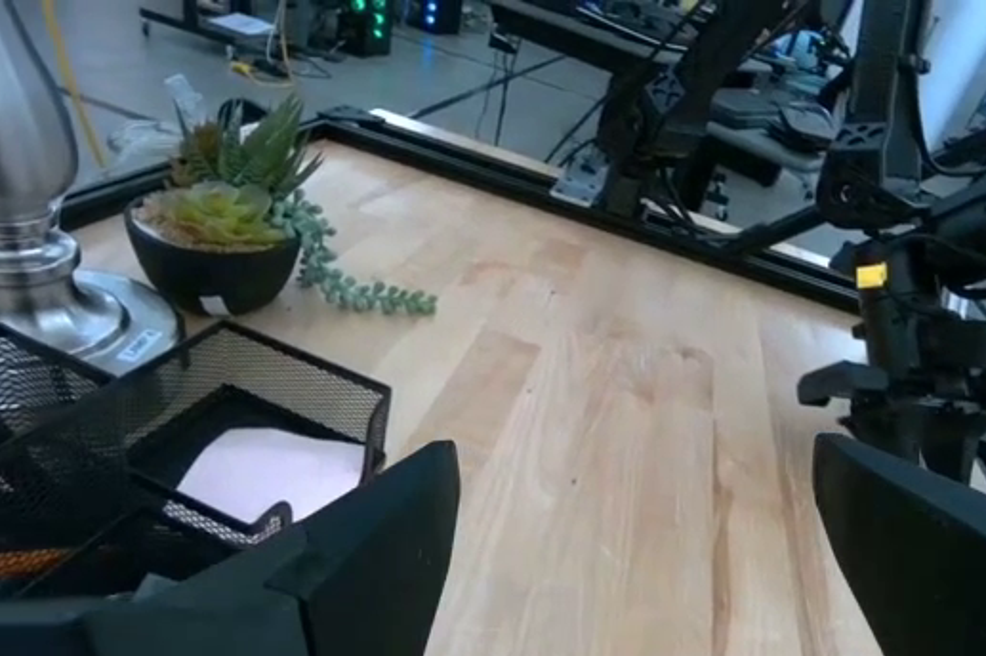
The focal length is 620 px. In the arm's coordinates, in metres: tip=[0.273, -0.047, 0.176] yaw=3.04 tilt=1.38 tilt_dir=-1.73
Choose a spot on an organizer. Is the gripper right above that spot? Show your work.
Organizer: at (149, 439)
Where the gripper would land: below the picture
Offset right in the picture: about -0.176 m
Offset up in the picture: about 0.152 m
Picture right, in the arm's axes = (cos(yaw), sin(yaw)) = (cos(3.04), sin(3.04)) = (-0.995, 0.101)
Picture up, in the arm's axes = (-sin(yaw), cos(yaw)) = (-0.101, -0.995)
Move = offset right * picture right + offset up * picture up = -0.176 * (-0.995, 0.101) + 0.152 * (-0.101, -0.995) = (0.160, -0.169) m
Goal = tip + move = (0.273, -0.047) + (0.160, -0.169) = (0.433, -0.216) m
Length of the move = sqrt(0.160^2 + (-0.169)^2) = 0.233 m
Lined up (within 0.02 m)? 0.233 >= 0.02, so no
